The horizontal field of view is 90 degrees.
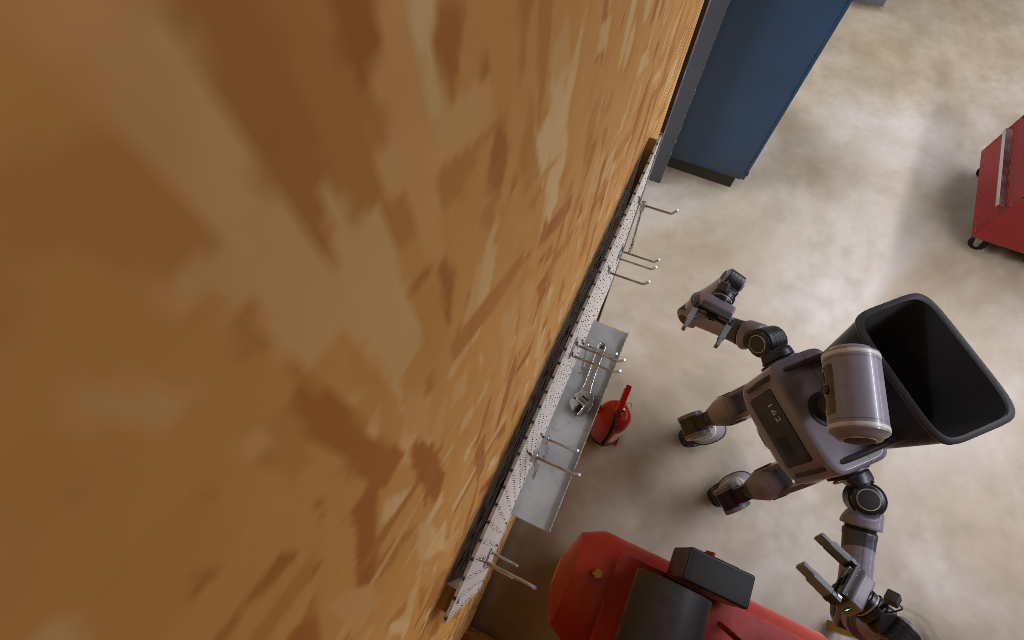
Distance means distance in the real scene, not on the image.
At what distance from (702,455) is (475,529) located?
80.94 inches

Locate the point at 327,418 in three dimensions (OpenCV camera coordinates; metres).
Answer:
(-0.061, 0.033, 0.172)

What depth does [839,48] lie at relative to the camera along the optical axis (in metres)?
3.724

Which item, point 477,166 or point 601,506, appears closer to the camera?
point 477,166

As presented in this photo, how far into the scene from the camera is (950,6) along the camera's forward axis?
3.891m

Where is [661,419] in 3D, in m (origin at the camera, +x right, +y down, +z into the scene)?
(0.766, 0.510, 2.644)

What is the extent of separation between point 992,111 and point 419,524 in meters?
4.766

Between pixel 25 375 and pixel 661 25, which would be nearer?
pixel 25 375

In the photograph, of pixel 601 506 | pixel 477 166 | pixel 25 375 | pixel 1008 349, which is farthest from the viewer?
pixel 1008 349

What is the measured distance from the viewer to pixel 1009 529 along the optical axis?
2.413m

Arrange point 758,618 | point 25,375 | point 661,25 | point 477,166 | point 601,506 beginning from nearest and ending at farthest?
point 25,375 < point 477,166 < point 661,25 < point 758,618 < point 601,506

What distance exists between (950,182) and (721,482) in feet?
8.315

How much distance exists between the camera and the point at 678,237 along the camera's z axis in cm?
308.9

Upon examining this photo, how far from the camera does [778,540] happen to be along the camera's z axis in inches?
94.74

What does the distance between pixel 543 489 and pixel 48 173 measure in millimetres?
1230

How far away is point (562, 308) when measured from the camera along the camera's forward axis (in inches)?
29.32

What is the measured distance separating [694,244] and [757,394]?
164.4 centimetres

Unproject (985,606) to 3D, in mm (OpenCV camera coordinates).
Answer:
(2098, 1269, 2287)

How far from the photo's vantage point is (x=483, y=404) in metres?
0.441

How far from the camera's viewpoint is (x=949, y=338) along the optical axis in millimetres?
1395

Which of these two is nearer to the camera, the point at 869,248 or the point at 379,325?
the point at 379,325

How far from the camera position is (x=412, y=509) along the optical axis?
0.342 m

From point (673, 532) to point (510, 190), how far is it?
2.524 metres
